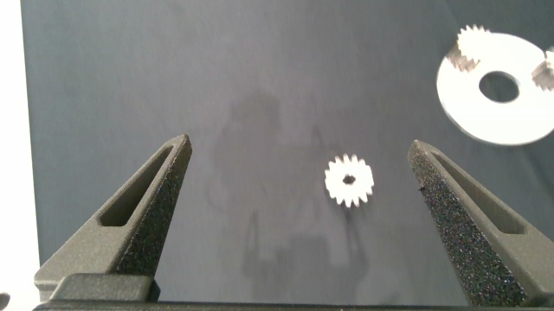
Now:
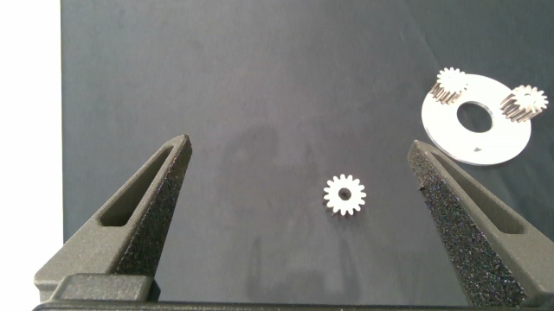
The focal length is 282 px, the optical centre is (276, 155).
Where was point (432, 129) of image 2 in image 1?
[448, 102]
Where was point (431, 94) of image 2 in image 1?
[448, 58]
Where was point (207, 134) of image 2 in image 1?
[192, 112]
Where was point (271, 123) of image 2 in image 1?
[264, 98]
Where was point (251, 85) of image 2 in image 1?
[241, 53]
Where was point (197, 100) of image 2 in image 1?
[180, 73]
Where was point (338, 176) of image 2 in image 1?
[341, 157]
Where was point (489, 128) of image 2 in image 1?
[515, 96]
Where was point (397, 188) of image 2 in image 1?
[408, 170]
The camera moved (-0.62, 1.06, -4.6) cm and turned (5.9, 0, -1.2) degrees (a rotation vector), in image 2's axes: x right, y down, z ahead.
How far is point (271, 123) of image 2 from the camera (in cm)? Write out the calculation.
Same point in image 1: (264, 98)
Lens distortion: small
With the camera's turn undone = (264, 98) rotated by (-5.9, 0, 1.2) degrees = (265, 127)
Parallax in x = 265 - 271 = -6 px, too small to triangulate
Depth ≈ 41.6 cm
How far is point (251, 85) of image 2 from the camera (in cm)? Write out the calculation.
Same point in image 1: (241, 53)
Lens distortion: small
With the camera's turn undone = (241, 53) rotated by (-5.9, 0, 1.2) degrees = (244, 84)
Parallax in x = 244 - 251 = -7 px, too small to triangulate
Depth ≈ 44.2 cm
